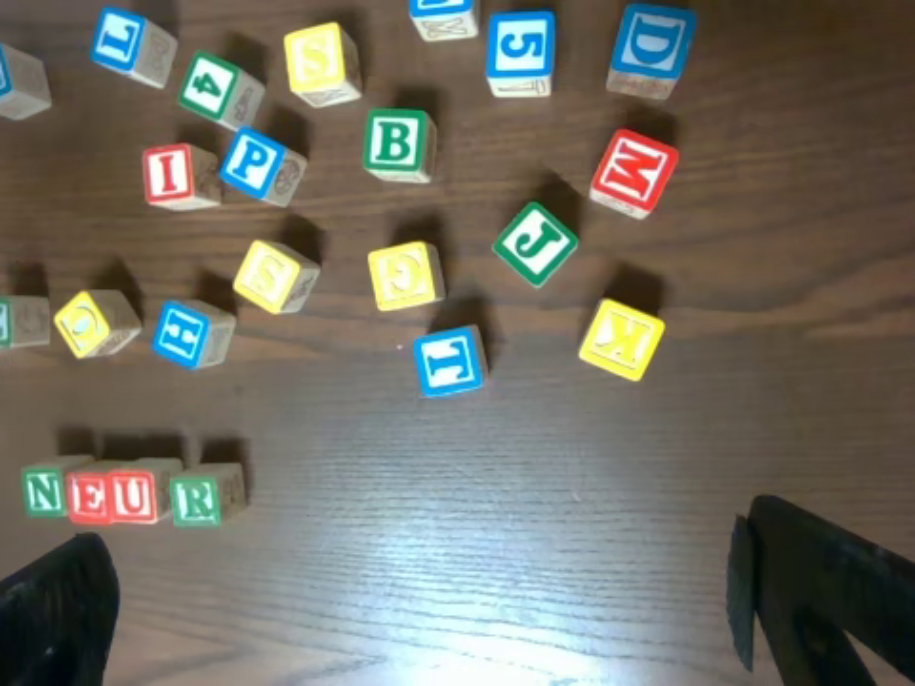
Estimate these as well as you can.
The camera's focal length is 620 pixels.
Input: Packing a shelf left to right in the order shown in the photo, does the block near (639, 161) go in after or before the yellow-faced cube near (406, 275)?
1) after
2) before
Output: 1)
Input: If this photo were mirrored by mistake, on which side of the yellow-faced cube near (406, 275) would the block near (639, 161) appear, right or left?
1) left
2) right
Output: 1)
